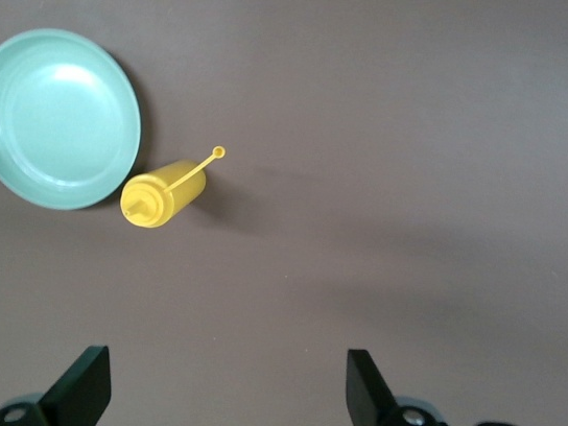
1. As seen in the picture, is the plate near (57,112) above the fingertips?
yes
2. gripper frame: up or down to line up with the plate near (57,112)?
up
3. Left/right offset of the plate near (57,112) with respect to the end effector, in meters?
left: 0.223 meters
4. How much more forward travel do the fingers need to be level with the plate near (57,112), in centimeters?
roughly 33.0 centimeters
